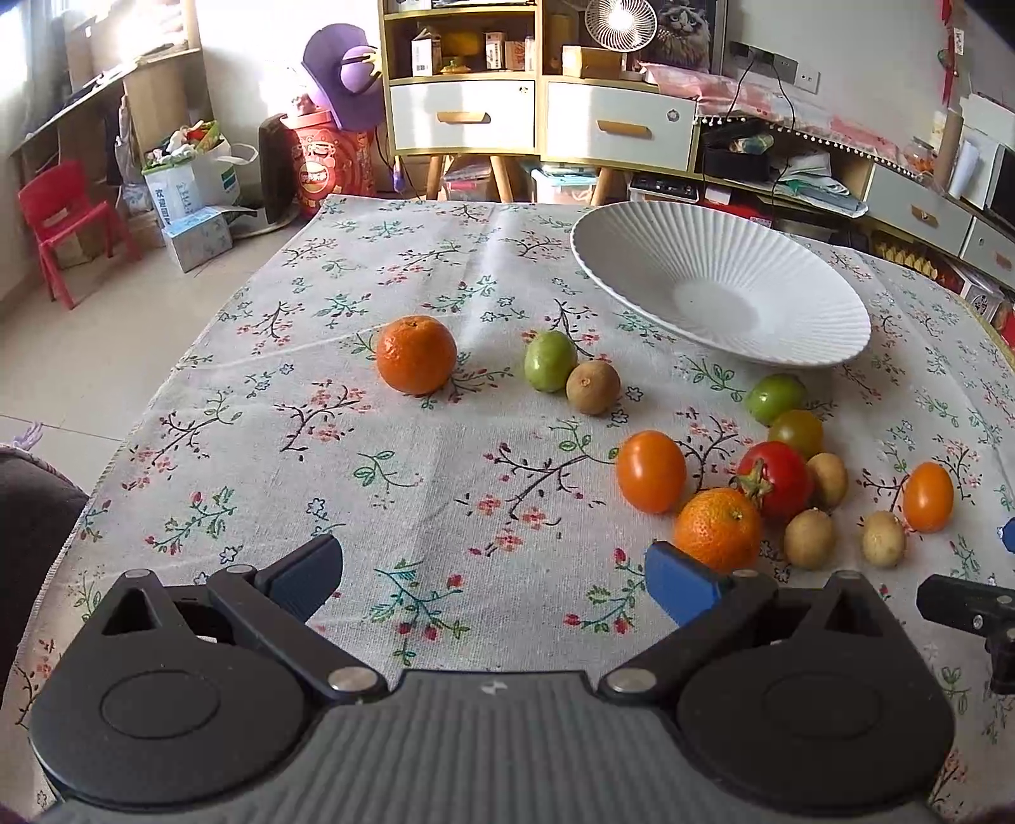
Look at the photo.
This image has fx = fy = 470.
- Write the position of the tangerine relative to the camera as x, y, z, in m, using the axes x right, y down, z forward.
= (-0.037, -0.038, 0.226)
